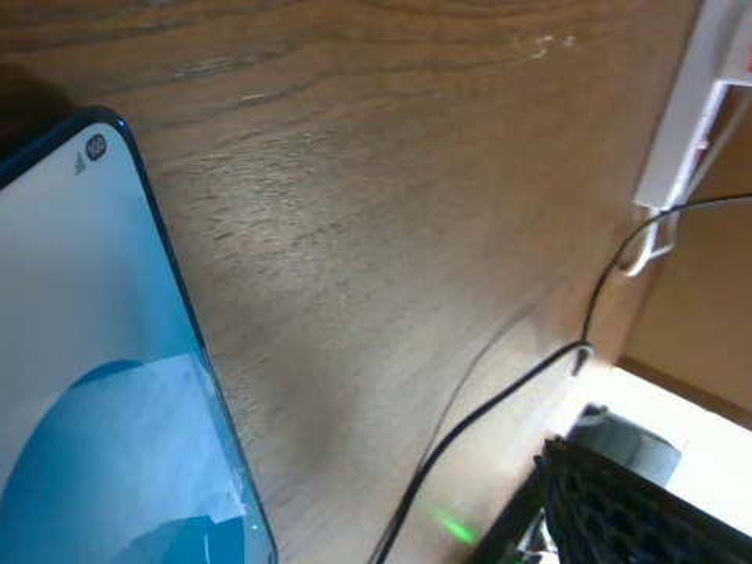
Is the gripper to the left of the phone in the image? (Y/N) N
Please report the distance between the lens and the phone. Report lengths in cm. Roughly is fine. 8cm
